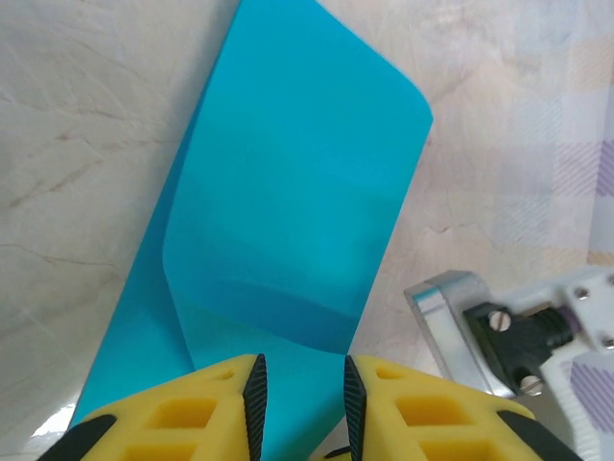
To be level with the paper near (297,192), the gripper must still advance 6.5cm.
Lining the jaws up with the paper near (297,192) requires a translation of 0.2cm to the left and 2.3cm up.
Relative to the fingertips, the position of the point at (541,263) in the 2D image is higher.
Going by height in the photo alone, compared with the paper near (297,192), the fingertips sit lower.
